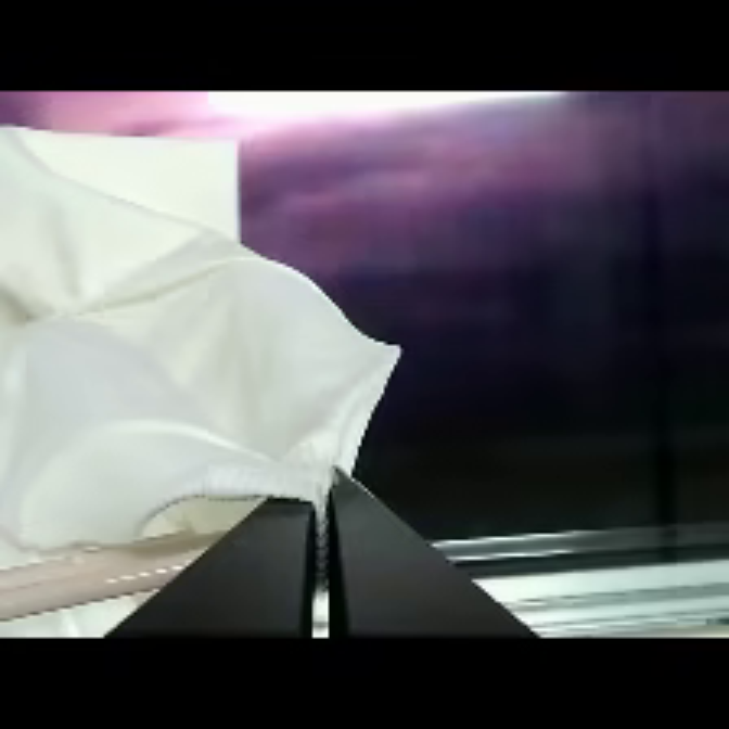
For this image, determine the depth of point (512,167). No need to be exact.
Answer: The depth is 455 millimetres.
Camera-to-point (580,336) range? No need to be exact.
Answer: Approximately 466 millimetres.
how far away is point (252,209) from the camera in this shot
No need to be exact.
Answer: Close to 452 millimetres.
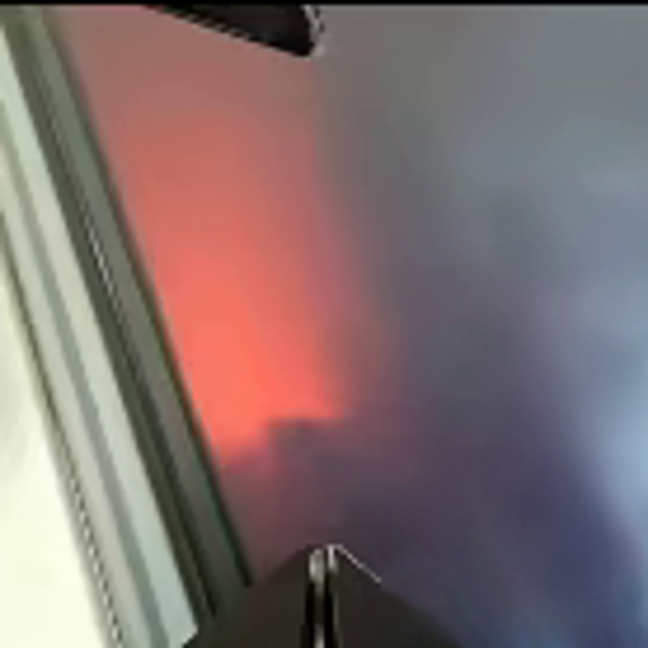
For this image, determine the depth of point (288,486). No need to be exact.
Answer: The depth is 509 millimetres.
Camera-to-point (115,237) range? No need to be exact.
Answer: Approximately 627 millimetres.
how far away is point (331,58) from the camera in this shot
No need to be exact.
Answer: Close to 636 millimetres.
